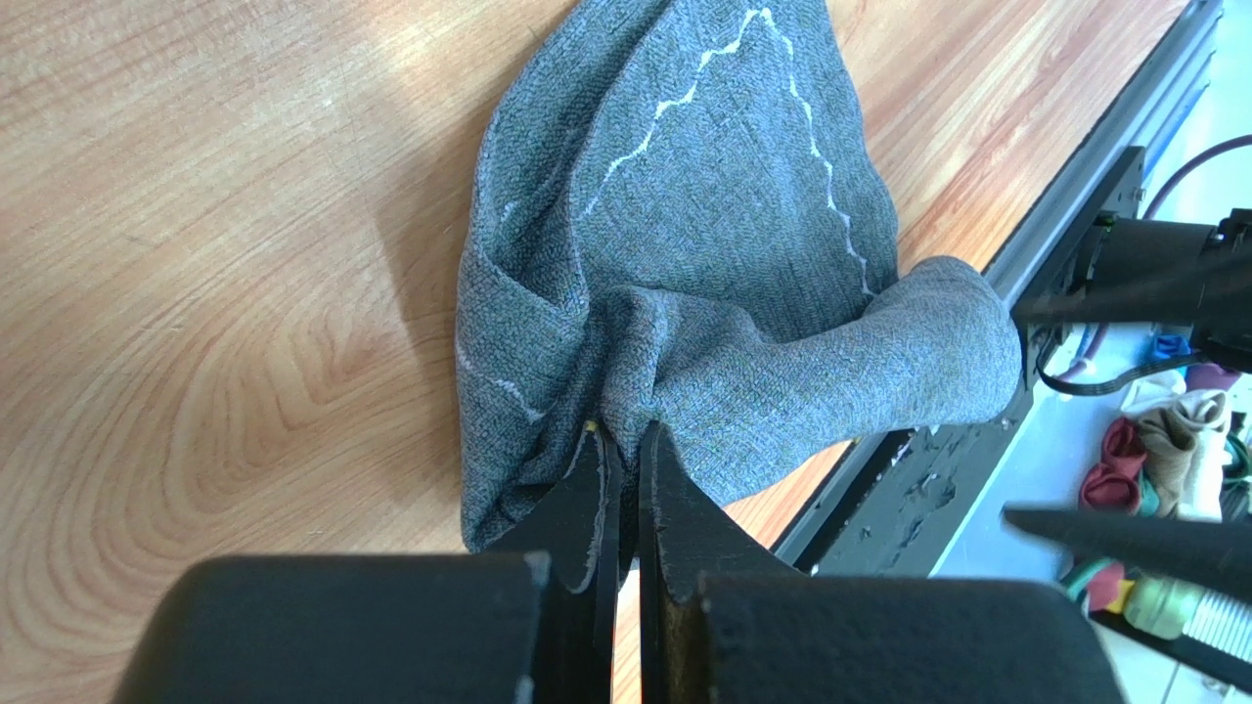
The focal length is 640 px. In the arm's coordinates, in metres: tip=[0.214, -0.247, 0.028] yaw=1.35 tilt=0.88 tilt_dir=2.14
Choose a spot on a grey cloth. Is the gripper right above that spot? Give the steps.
Grey cloth: pixel (685, 296)
Where the gripper would land: (578, 412)
Offset right in the image ≈ 0.031 m
Offset up in the image ≈ 0.027 m
Image right, in the arm's axes = (cos(yaw), sin(yaw)) = (cos(1.35), sin(1.35)) = (0.219, 0.976)
Image up, in the arm's axes = (-sin(yaw), cos(yaw)) = (-0.976, 0.219)
Move = offset right × image right + offset up × image up = 0.031 × (0.219, 0.976) + 0.027 × (-0.976, 0.219) = (-0.020, 0.036) m
Target = tip + move = (0.214, -0.247) + (-0.020, 0.036) = (0.194, -0.211) m
Distance to move = √((-0.020)² + 0.036²) = 0.041 m
Lined up (within 0.02 m)? 0.041 ≥ 0.02, so no
